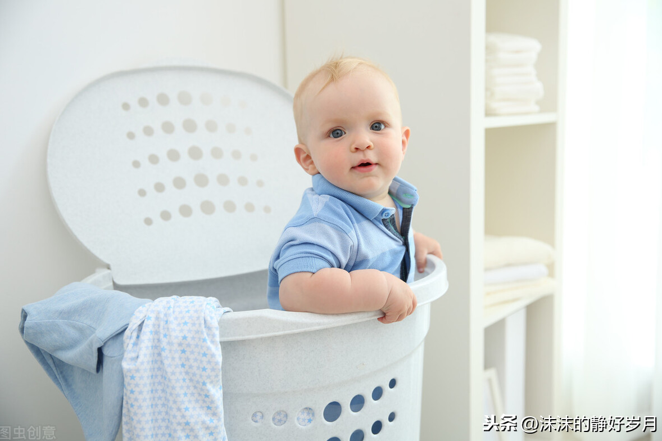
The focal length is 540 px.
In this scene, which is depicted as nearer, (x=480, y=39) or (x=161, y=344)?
(x=161, y=344)

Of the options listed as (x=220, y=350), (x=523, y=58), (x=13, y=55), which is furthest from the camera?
(x=523, y=58)

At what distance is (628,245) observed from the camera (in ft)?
3.88

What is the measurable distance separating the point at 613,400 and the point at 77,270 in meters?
1.15

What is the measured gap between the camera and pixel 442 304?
3.26ft

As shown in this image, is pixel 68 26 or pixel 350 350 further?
pixel 68 26

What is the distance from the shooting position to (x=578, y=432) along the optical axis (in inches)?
50.0

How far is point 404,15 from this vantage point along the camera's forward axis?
984 mm

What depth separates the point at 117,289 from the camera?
0.90 metres

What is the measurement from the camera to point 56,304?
0.61m

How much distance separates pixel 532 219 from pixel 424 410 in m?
0.50

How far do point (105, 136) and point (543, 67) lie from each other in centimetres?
90

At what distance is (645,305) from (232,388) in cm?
104

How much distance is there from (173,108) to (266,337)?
55 cm

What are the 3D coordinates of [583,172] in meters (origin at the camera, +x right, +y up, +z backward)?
(0.65, 0.12, -1.39)

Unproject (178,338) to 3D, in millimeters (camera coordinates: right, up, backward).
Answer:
(-151, -118, -539)

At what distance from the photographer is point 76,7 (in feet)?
3.05

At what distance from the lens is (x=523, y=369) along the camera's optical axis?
48.4 inches

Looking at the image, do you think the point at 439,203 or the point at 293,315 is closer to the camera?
the point at 293,315

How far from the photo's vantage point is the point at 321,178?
743 mm

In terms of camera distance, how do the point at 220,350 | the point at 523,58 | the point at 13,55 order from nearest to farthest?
the point at 220,350 < the point at 13,55 < the point at 523,58

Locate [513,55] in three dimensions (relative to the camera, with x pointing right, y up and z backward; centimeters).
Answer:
(36, 33, -108)

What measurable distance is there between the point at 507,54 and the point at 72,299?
0.90 metres
